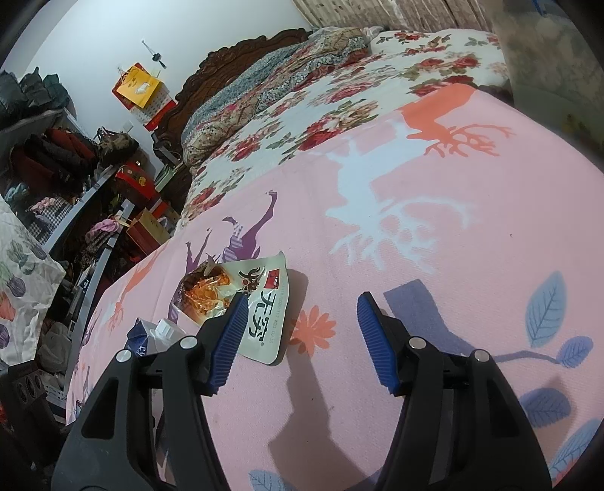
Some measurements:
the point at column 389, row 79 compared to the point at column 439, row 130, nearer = The point at column 439, row 130.
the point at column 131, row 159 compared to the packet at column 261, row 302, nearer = The packet at column 261, row 302.
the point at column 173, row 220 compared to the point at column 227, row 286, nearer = The point at column 227, row 286.
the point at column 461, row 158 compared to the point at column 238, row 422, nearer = The point at column 238, row 422.
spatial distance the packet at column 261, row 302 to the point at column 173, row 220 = 201.3 centimetres.
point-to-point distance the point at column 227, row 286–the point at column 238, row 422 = 11.0 centimetres.
